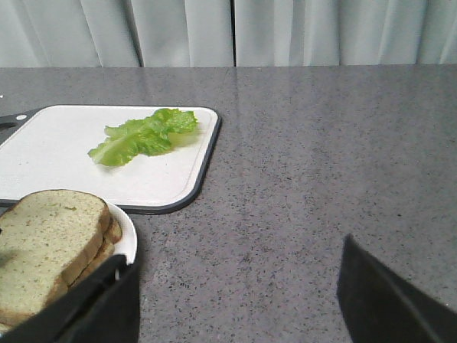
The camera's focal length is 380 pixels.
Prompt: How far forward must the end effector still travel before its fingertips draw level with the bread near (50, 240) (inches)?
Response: 7.8 in

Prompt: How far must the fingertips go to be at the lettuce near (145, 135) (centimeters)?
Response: 42.4 cm

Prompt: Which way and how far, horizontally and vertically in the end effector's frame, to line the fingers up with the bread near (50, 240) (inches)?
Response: Left 6.5 in, down 4.1 in

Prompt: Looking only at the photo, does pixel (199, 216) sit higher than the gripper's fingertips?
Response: Yes

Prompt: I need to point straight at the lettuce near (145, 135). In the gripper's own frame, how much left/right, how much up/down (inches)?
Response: Left 4.7 in, down 2.4 in

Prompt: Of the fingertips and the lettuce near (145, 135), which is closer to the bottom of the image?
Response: The fingertips

